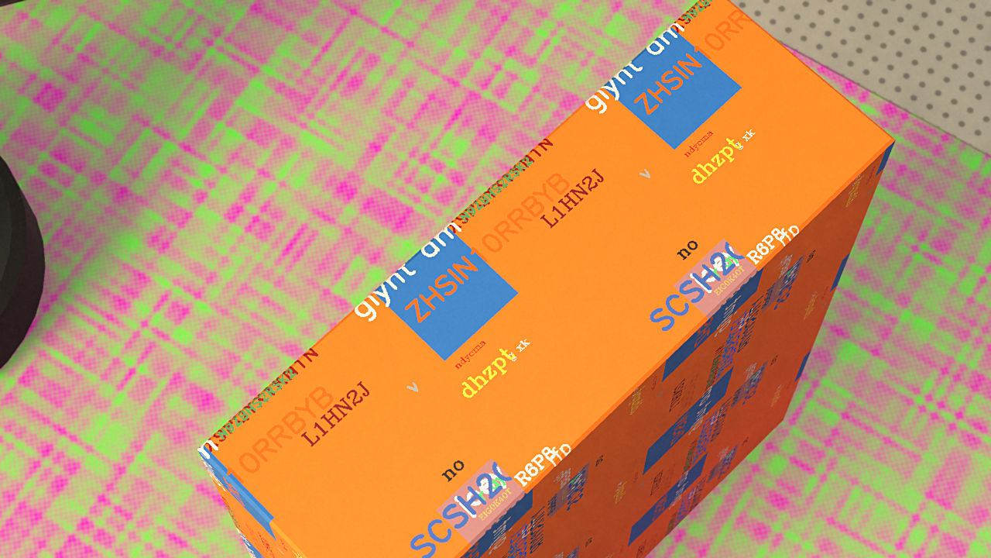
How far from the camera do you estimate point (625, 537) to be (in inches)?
22.33

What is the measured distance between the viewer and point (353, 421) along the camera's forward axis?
42.8 cm

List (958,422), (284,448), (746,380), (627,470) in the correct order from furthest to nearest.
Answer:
(958,422) → (746,380) → (627,470) → (284,448)

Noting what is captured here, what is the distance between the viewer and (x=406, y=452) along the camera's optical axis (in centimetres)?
42.5

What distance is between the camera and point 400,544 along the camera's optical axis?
1.368 feet

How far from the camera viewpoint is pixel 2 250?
0.63 m

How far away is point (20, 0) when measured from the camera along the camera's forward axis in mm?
706

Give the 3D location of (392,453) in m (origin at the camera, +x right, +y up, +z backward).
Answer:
(-0.023, -0.038, -0.425)

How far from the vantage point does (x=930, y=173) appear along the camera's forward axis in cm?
67.9

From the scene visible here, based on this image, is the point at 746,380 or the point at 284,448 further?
the point at 746,380

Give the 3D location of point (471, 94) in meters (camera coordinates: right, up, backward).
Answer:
(-0.008, 0.066, -0.693)

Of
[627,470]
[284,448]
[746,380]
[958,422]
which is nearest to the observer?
[284,448]

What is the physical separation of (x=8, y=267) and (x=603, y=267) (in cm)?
26.4

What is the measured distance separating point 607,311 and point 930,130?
0.29m

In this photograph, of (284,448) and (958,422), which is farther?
(958,422)

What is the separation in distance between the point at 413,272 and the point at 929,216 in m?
0.29

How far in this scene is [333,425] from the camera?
1.402ft

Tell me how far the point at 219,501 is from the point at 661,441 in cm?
19.2

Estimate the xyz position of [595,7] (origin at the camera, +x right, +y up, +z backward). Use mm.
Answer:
(36, 99, -706)

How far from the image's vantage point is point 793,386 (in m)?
0.61

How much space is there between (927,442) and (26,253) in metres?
0.30

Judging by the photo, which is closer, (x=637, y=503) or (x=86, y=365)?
(x=637, y=503)

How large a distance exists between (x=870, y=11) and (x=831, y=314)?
0.93 metres
